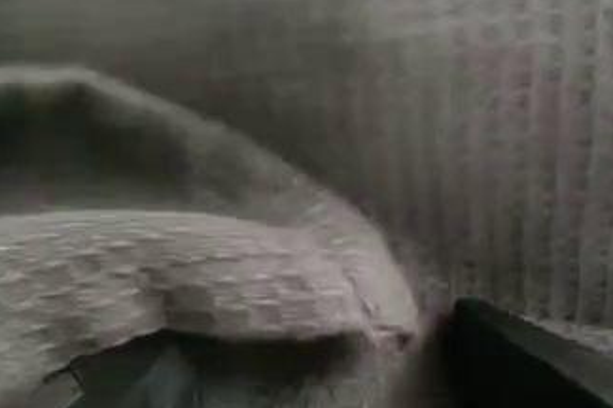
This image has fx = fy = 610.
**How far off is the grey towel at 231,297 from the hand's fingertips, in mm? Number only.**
31

